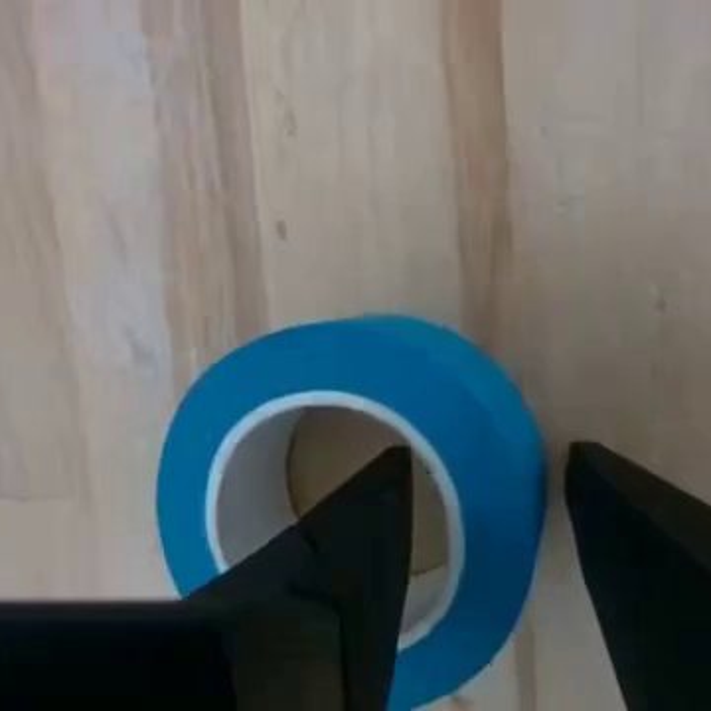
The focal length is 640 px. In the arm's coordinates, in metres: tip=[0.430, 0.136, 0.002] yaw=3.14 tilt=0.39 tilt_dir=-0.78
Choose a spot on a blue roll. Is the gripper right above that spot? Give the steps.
Blue roll: at (390, 366)
Where the gripper would land: (491, 469)
Offset right in the picture ≈ -0.011 m
Offset up in the picture ≈ 0.019 m
Picture right, in the arm's axes = (cos(yaw), sin(yaw)) = (cos(3.14), sin(3.14)) = (-1.000, 0.002)
Picture up, in the arm's axes = (-sin(yaw), cos(yaw)) = (-0.002, -1.000)
Move = offset right · picture right + offset up · picture up = -0.011 · (-1.000, 0.002) + 0.019 · (-0.002, -1.000) = (0.011, -0.019) m
Target = tip + move = (0.430, 0.136) + (0.011, -0.019) = (0.441, 0.117) m
Length of the move = √(0.011² + (-0.019)²) = 0.022 m
Lined up (within 0.02 m)? 0.022 ≥ 0.02, so no
